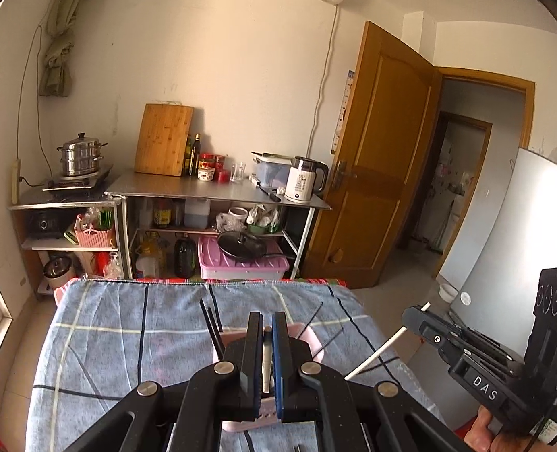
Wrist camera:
For this image, is the camera closer to the spot at pixel <362, 404> or not, when compared with the spot at pixel <224, 204>? Answer in JSON.
Answer: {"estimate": true}
Give me the depth of the spot at pixel <333, 332>. Measure in meters. Answer in JSON.
Answer: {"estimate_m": 0.53}
Is the spot at pixel <72, 140> or is the spot at pixel <136, 128> the farther one from the camera? Answer in JSON.
Answer: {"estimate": "spot at pixel <136, 128>"}
What's the z-distance of the spot at pixel <299, 245> from the camera, in meters? Answer in JSON.
Answer: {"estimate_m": 1.54}
What's the distance between the spot at pixel <224, 204> and the spot at pixel <276, 98>, in meters? Answer in JSON.
Answer: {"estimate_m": 0.81}
